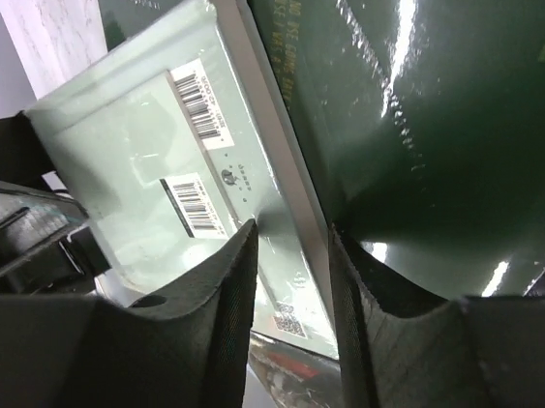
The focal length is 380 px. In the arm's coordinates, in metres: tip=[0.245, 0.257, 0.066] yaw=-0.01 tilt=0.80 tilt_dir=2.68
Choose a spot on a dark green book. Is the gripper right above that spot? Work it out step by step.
Dark green book: at (440, 70)
Spot straight below the gripper: (291, 229)
Offset right in the picture ≈ 0.042 m
Offset up in the picture ≈ 0.068 m
Picture right, in the arm's axes = (cos(yaw), sin(yaw)) = (cos(-0.01), sin(-0.01)) = (1.000, -0.010)
Picture up, in the arm's axes = (-sin(yaw), cos(yaw)) = (0.010, 1.000)
Move = offset right × picture right + offset up × picture up = 0.042 × (1.000, -0.010) + 0.068 × (0.010, 1.000) = (0.043, 0.068) m
Goal = tip + move = (0.245, 0.257) + (0.043, 0.068) = (0.288, 0.325) m
Length of the move = √(0.043² + 0.068²) = 0.080 m
Lined up (within 0.02 m)? 0.080 ≥ 0.02, so no
